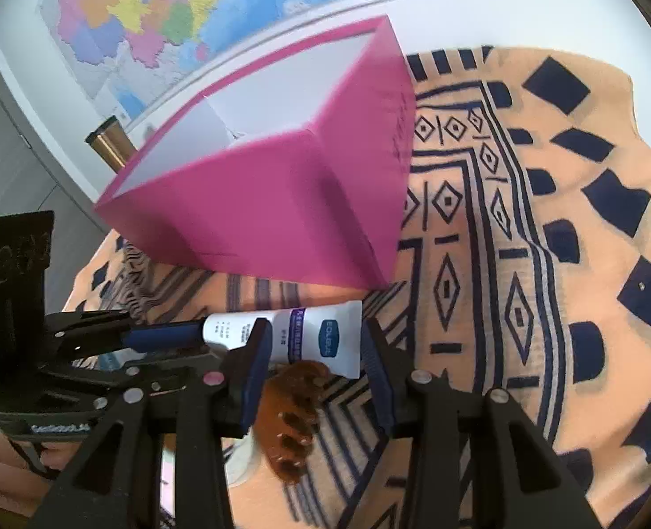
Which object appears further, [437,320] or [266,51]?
[266,51]

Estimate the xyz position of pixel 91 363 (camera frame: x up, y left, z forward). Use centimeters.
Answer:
(-12.3, 28.2, 22.5)

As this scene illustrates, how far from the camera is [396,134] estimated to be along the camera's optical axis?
16.2cm

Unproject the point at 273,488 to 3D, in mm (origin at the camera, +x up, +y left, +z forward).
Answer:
(-117, 25, 104)

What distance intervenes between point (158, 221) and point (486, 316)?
0.217 metres

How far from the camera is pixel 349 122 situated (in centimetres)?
9.6

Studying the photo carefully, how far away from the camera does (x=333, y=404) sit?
0.125m

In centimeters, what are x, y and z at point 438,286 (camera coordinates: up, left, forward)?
(-1.2, -6.2, 14.2)

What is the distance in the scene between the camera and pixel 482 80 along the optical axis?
7.81 inches

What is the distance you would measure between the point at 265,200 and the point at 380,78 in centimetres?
10.3

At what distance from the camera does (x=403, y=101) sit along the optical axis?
0.191 meters

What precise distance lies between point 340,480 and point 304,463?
2.1 cm

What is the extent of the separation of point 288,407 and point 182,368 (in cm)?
5.7

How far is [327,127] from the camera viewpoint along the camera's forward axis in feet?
0.266

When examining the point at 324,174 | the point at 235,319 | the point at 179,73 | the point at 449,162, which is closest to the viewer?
the point at 324,174

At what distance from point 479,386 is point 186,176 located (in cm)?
16.8

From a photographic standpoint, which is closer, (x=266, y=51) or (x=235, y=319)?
(x=235, y=319)

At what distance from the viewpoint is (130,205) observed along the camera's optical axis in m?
0.163

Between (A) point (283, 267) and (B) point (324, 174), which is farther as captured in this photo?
(A) point (283, 267)

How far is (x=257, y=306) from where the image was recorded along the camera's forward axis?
7.28 inches

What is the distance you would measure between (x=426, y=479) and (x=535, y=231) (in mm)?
149

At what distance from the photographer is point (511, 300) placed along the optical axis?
0.116m

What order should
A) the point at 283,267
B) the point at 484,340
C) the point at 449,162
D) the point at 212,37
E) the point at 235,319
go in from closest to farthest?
the point at 484,340 → the point at 235,319 → the point at 283,267 → the point at 449,162 → the point at 212,37
